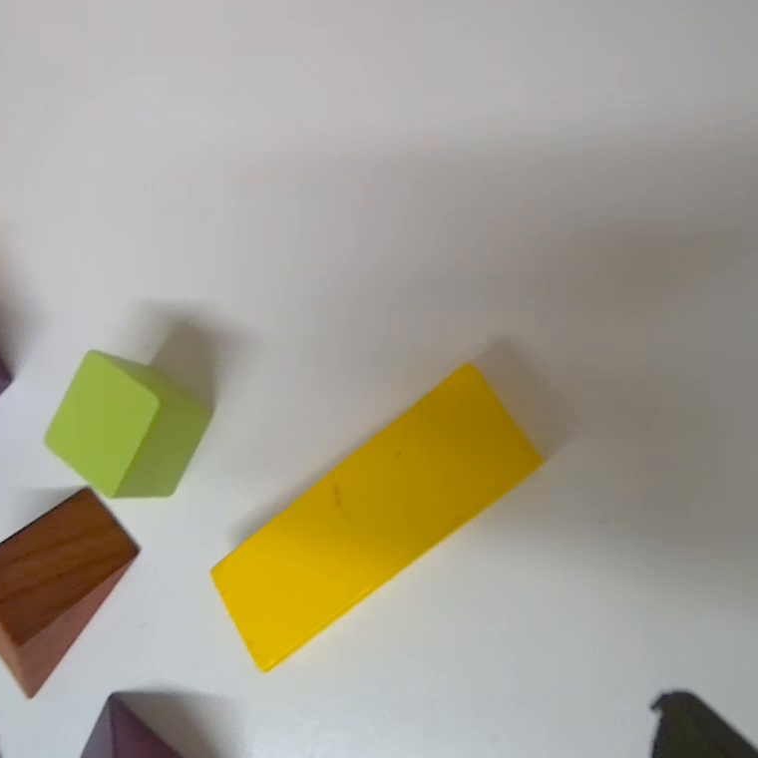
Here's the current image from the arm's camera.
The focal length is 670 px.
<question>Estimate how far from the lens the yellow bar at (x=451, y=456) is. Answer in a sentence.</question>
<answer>It's about 17.1 centimetres away.</answer>
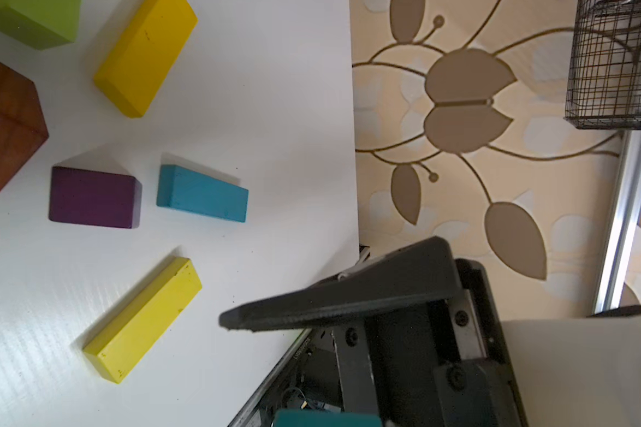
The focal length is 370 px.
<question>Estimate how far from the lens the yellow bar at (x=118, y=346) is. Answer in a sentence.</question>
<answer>It's about 23.3 centimetres away.</answer>
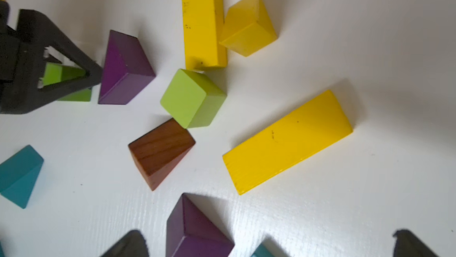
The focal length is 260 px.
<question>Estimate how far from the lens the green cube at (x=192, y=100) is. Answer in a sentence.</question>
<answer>It's about 18.5 centimetres away.</answer>
